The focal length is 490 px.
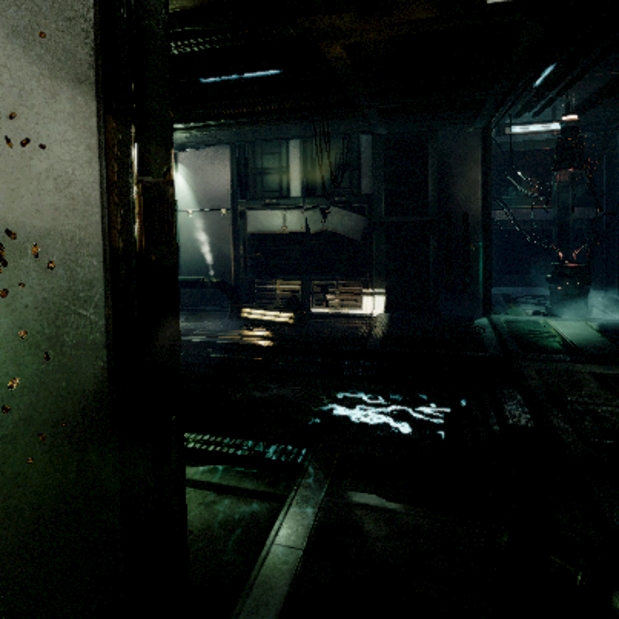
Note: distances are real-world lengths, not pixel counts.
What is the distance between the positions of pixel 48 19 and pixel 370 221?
11.1 meters

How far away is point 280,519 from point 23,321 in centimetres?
340

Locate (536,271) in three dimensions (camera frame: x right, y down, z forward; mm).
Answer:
(6410, -1223, 14823)

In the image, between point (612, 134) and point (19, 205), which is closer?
point (19, 205)

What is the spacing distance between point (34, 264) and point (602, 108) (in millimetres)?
14946

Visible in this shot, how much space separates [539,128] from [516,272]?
4078mm

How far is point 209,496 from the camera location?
4671mm

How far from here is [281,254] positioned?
12578 millimetres

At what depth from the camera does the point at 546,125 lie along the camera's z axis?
1333cm

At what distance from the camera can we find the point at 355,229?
12.1 metres

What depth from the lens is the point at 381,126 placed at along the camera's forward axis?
10.4 meters

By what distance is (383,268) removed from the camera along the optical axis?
11.9 meters

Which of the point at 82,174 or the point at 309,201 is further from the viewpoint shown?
the point at 309,201

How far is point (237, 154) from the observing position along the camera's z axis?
12382 mm

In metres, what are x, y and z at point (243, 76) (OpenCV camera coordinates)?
(-1.12, -3.98, 7.81)

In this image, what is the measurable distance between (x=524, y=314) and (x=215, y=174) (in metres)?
8.39

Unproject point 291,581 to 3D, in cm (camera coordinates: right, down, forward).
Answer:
(-15, 177, 358)

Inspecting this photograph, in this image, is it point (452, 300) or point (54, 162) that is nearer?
point (54, 162)

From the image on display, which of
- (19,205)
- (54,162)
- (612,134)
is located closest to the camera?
(19,205)

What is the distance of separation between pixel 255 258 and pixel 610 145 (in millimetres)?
10145

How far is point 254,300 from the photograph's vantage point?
13.1 meters

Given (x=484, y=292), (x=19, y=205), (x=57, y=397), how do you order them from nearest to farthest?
1. (x=19, y=205)
2. (x=57, y=397)
3. (x=484, y=292)

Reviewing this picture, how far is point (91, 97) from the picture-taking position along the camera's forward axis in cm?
144
